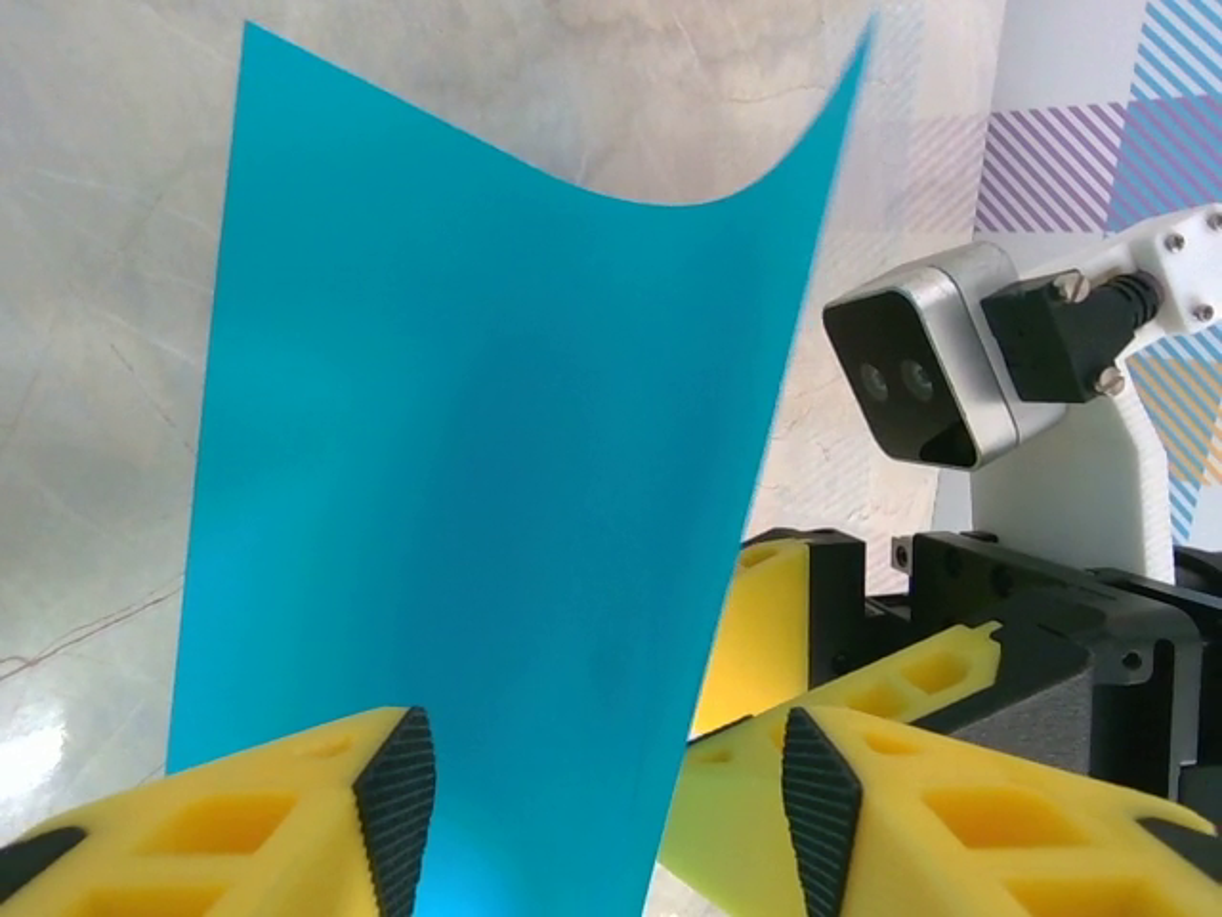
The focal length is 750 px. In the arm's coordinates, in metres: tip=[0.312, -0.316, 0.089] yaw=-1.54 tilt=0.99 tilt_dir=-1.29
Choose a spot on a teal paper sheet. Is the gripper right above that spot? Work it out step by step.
Teal paper sheet: pixel (493, 381)
Where the gripper would land: (278, 610)
Gap right in the image: about 0.054 m
Gap up in the image: about 0.034 m
Image right, in the arm's axes = (cos(yaw), sin(yaw)) = (cos(-1.54), sin(-1.54)) = (0.031, -1.000)
Image up, in the arm's axes = (-sin(yaw), cos(yaw)) = (1.000, 0.031)
Move = gap right * image right + gap up * image up = 0.054 * (0.031, -1.000) + 0.034 * (1.000, 0.031) = (0.036, -0.053) m
Goal = tip + move = (0.312, -0.316) + (0.036, -0.053) = (0.348, -0.369) m
Length of the move = sqrt(0.036^2 + (-0.053)^2) = 0.064 m
Lined up (within 0.02 m)? 0.064 >= 0.02, so no
